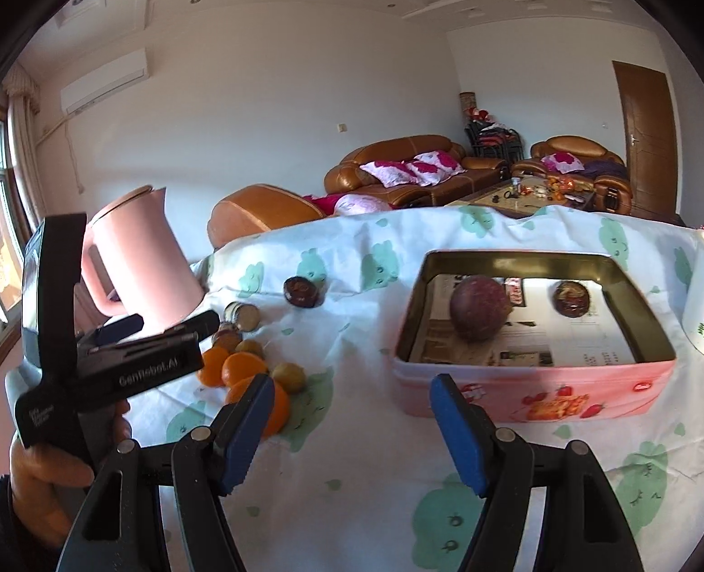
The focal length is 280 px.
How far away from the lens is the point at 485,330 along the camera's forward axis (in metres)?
0.184

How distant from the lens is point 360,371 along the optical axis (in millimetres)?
202

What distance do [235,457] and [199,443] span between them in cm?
1.2

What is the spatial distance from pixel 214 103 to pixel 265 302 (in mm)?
2362

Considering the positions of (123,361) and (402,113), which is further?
(402,113)

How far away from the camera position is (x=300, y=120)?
2285mm

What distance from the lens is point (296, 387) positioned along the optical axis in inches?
7.79

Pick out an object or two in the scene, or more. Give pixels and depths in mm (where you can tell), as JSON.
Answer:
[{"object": "white flowered container", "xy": [701, 306]}, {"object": "pink tin", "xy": [536, 387], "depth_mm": 119}, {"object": "purple passion fruit", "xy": [479, 308], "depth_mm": 183}, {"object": "brown half fruit", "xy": [572, 299], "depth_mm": 186}]

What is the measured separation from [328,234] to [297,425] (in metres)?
0.239

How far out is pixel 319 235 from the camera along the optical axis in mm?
353

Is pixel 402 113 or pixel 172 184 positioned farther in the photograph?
pixel 402 113

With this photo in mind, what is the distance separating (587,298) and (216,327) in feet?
1.022

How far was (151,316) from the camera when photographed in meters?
0.346

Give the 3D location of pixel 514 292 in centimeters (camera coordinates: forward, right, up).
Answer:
(23.9, 15.8, -0.4)

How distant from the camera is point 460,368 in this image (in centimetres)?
13.3

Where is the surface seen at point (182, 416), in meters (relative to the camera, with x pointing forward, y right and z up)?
(0.197, -0.155, -0.115)

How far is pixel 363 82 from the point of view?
2.527 m

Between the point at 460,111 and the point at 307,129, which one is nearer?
the point at 307,129
